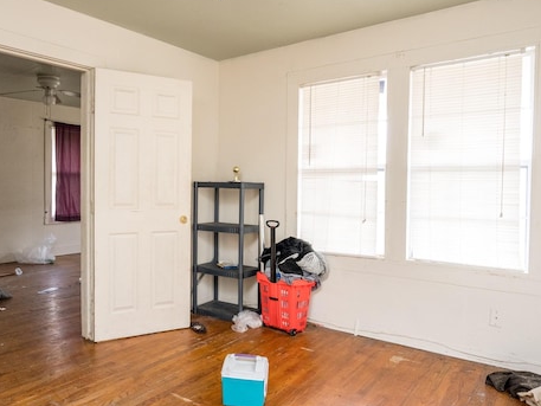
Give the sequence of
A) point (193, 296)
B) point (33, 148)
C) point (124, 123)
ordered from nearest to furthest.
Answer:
point (124, 123)
point (193, 296)
point (33, 148)

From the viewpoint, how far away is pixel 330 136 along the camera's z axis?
3.65 meters

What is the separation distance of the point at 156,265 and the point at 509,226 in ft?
8.80

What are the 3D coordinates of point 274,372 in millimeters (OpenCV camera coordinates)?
(18, 1126, 2749)

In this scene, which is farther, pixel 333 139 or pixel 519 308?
pixel 333 139

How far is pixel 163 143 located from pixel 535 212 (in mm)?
2777

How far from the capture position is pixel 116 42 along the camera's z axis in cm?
330

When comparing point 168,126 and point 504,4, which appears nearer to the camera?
point 504,4

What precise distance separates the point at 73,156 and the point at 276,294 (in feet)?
16.8

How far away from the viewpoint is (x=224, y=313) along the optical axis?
150 inches

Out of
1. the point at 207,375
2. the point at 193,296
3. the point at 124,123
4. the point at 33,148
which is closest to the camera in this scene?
the point at 207,375

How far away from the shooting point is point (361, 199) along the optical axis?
138 inches

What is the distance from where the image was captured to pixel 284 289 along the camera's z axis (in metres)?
3.45

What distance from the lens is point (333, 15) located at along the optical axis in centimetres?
316

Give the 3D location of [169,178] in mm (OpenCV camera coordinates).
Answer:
(-873, -215, 3474)

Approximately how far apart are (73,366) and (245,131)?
2.55m

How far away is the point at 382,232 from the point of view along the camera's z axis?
11.2 feet

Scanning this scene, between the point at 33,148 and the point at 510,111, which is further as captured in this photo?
the point at 33,148

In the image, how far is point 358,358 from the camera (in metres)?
3.05

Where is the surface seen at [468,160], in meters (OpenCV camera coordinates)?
(1.42, -0.31, 3.07)

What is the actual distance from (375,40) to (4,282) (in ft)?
16.5

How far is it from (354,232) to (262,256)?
0.86 m

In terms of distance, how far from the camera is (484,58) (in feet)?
9.88
